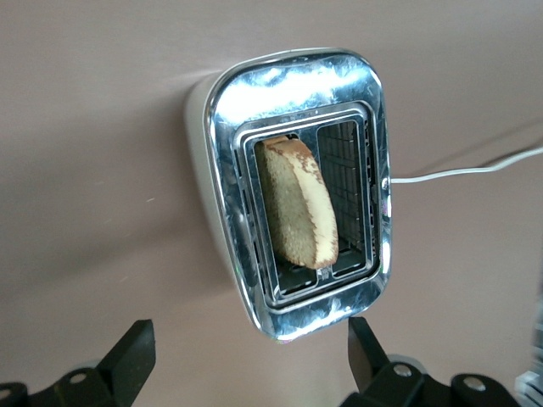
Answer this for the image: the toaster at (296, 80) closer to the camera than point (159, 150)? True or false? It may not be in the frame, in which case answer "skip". true
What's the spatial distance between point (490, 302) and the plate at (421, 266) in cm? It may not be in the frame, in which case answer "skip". skip
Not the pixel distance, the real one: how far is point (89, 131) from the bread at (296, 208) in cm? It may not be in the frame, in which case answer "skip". Looks like 26.2cm.
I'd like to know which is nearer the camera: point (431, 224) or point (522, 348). point (431, 224)
